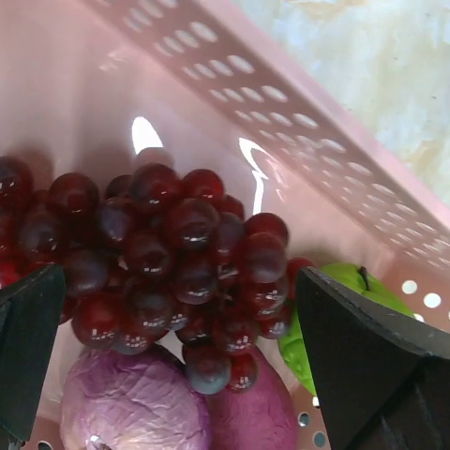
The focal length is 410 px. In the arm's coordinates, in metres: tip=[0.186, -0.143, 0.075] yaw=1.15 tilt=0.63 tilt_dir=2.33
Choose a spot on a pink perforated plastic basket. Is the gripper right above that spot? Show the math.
Pink perforated plastic basket: at (54, 82)
Where the gripper would land: (171, 270)
Error right in the image ≈ -0.038 m
Error up in the image ≈ 0.070 m
Image right, in the arm's axes = (cos(yaw), sin(yaw)) = (cos(1.15), sin(1.15)) = (0.408, 0.913)
Image up, in the arm's axes = (-sin(yaw), cos(yaw)) = (-0.913, 0.408)
Move = error right * image right + error up * image up = -0.038 * (0.408, 0.913) + 0.070 * (-0.913, 0.408) = (-0.079, -0.006) m
Goal = tip + move = (0.186, -0.143) + (-0.079, -0.006) = (0.107, -0.149) m
Length of the move = sqrt((-0.079)^2 + (-0.006)^2) = 0.079 m
Lined up (within 0.02 m)? 0.079 >= 0.02, so no
